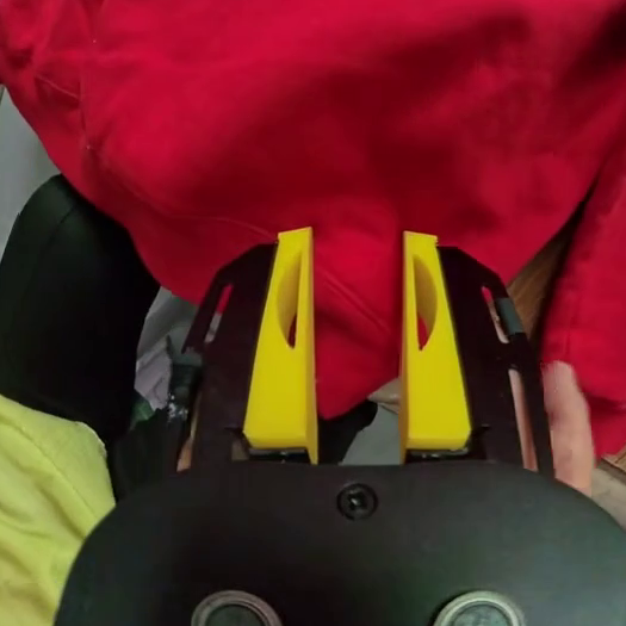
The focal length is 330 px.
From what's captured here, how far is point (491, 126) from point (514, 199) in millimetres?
40

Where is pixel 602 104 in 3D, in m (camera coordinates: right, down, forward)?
(0.145, -0.099, 0.101)

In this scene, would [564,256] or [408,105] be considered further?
[564,256]

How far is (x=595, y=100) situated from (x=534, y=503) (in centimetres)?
17.9

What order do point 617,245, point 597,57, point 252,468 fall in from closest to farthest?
point 252,468 < point 597,57 < point 617,245

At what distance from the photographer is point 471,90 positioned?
102 millimetres

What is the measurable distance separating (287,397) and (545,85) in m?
0.158

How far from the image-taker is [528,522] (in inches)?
1.67

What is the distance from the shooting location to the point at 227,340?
3.37 inches

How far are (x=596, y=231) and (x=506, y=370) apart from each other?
126mm

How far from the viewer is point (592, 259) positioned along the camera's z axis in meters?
0.133

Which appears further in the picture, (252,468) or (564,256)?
(564,256)

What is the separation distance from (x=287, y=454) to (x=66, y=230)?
0.288 m

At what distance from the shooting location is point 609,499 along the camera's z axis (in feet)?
0.714

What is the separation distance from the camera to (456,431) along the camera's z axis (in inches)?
2.49

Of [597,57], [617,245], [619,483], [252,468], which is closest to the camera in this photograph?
[252,468]

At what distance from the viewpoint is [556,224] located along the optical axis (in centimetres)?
13.3

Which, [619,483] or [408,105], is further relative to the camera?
[619,483]

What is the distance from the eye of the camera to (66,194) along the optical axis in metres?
0.239

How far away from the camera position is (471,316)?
0.082 metres

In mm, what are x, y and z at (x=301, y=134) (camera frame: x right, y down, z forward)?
(-6, -72, 122)

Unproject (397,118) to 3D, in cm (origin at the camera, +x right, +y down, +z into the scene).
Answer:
(3.3, -7.8, 11.4)

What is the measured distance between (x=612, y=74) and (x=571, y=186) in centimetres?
6.6
